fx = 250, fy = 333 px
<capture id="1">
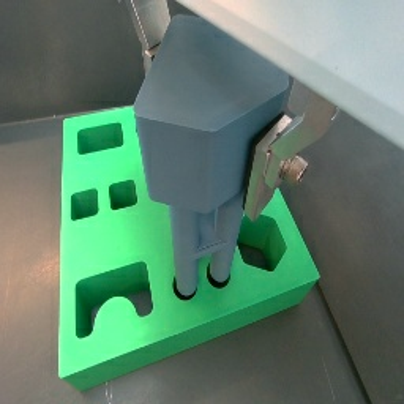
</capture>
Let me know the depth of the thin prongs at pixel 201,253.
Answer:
183 mm
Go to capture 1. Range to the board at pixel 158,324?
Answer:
202 mm
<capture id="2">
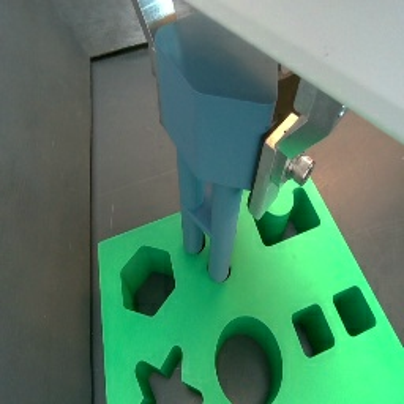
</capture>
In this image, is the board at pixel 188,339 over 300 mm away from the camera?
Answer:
nope
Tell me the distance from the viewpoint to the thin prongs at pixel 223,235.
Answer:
179 mm
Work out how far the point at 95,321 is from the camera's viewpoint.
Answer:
263 mm
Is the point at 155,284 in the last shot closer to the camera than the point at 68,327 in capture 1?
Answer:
nope
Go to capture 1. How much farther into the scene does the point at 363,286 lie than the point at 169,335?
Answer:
46 mm
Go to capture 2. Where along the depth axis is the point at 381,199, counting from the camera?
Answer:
309 mm
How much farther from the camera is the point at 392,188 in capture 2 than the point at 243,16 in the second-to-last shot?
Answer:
240 mm
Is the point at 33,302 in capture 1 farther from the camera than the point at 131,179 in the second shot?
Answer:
nope
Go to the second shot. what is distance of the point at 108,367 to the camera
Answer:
199 mm
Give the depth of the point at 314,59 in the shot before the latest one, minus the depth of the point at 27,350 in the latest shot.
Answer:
-141 mm
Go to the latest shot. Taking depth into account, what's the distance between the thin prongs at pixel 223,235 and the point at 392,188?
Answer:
271 mm
